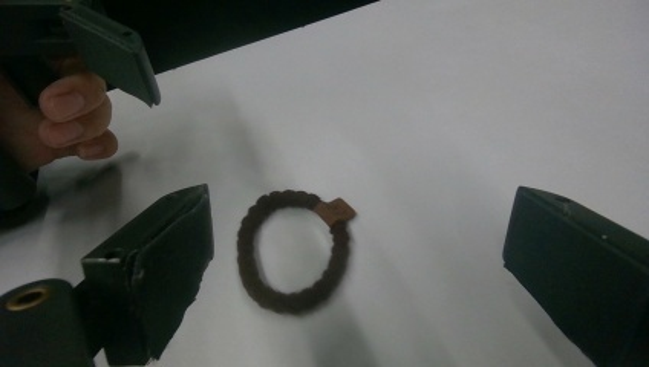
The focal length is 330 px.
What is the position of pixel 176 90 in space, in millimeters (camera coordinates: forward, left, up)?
(274, 121, 78)

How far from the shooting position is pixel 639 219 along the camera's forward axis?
5.85 inches

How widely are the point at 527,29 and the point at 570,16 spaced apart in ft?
0.126

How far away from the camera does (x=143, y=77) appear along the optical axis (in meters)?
0.115

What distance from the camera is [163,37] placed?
336 millimetres

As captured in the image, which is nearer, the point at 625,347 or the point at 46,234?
the point at 625,347

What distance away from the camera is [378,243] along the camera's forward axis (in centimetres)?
16.0

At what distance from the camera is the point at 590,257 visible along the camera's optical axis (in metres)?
0.067

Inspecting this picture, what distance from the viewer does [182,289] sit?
2.97 inches

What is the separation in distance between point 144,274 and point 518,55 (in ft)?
0.894

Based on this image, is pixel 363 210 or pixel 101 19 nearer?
pixel 101 19

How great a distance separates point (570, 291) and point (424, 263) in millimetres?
80

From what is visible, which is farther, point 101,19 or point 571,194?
point 571,194

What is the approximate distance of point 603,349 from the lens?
0.218 ft

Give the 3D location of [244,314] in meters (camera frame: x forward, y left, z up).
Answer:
(0.148, 0.035, -0.058)

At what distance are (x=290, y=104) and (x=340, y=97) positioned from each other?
37mm

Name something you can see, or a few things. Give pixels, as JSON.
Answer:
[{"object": "dark braided bracelet", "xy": [294, 253]}]

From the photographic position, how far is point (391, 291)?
145 mm
